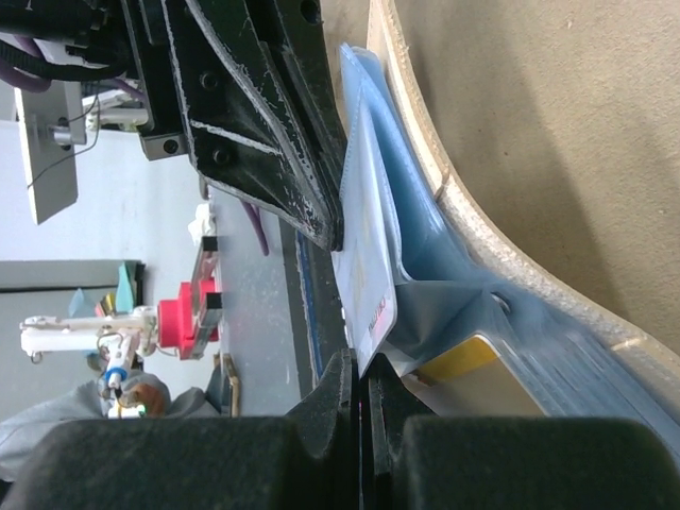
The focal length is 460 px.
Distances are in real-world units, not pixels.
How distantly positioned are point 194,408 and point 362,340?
3.524ft

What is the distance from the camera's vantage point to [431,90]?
22.1 cm

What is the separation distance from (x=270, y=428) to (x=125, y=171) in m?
3.344

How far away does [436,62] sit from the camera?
8.54 inches

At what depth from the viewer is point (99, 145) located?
3.030 meters

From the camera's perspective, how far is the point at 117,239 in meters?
2.903

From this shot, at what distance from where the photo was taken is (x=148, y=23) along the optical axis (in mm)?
168

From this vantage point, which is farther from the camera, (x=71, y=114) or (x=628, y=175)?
(x=71, y=114)

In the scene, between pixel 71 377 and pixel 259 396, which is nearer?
pixel 259 396

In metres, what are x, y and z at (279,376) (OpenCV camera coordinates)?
(-0.059, 0.122, 0.464)

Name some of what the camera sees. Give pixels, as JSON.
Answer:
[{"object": "pale-blue credit card", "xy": [364, 255]}, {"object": "holder", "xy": [547, 319]}, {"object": "yellow-edged card", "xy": [454, 361]}]

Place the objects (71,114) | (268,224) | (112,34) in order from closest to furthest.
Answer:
(112,34), (268,224), (71,114)

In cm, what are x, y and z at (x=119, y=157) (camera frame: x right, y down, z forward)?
(-141.5, -62.6, 305.0)

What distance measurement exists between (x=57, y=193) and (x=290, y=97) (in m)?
1.360

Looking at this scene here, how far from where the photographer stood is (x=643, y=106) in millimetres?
122

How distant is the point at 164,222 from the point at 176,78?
3.025 m

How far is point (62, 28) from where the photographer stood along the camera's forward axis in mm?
212

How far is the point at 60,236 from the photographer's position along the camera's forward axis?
2.803m
